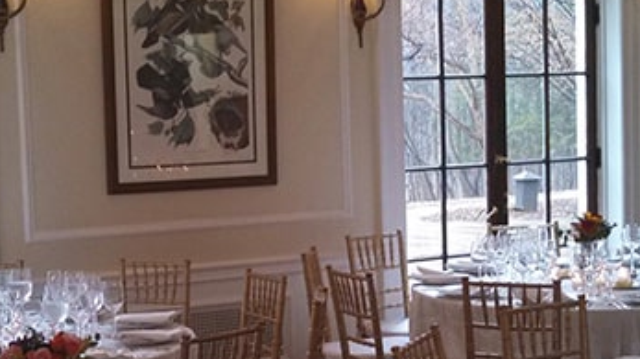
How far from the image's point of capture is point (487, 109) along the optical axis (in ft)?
28.4

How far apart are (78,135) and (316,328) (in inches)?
99.2

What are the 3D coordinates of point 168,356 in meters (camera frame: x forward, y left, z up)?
(5.17, 0.62, -0.72)

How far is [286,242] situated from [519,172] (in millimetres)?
1972

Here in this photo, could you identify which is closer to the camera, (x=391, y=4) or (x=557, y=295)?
(x=557, y=295)

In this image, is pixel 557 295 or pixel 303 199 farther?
pixel 303 199

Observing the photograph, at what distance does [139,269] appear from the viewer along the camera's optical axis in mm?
7299

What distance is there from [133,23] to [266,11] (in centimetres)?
84

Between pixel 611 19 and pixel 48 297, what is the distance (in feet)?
16.8

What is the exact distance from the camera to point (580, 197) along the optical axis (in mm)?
9176

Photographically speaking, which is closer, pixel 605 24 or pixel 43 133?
pixel 43 133

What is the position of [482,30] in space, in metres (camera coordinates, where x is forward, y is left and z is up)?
(8.65, -1.08, 1.00)

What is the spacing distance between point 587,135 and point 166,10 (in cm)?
341

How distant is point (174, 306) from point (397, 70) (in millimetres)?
2176

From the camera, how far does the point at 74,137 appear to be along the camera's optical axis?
707 cm

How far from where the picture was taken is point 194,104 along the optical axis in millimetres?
7387

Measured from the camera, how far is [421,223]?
843 cm

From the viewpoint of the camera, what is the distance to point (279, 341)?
18.8 ft

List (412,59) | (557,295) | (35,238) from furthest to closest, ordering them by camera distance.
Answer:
(412,59), (35,238), (557,295)

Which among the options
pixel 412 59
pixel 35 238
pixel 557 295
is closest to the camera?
pixel 557 295

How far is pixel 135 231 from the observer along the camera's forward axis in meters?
7.23

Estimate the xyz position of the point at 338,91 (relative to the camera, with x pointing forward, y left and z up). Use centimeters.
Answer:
(785, -11, 54)

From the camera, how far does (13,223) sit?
691 centimetres
